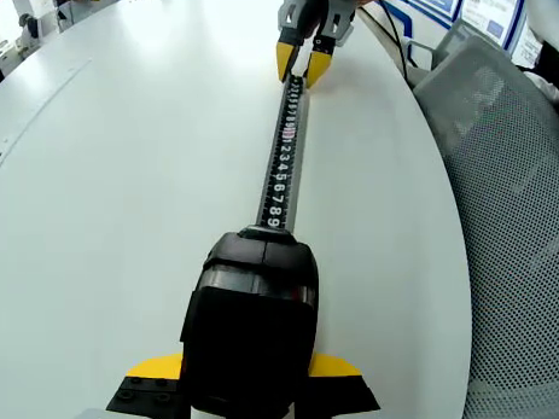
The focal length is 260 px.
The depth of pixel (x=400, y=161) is 25 centimetres.
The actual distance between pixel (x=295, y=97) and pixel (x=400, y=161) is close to 13 centimetres.
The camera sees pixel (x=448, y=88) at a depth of 28 centimetres.
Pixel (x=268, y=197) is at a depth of 19 centimetres.
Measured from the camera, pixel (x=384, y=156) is 25 centimetres away.
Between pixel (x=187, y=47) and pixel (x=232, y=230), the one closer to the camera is pixel (x=232, y=230).
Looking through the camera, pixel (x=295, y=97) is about 26 centimetres away.
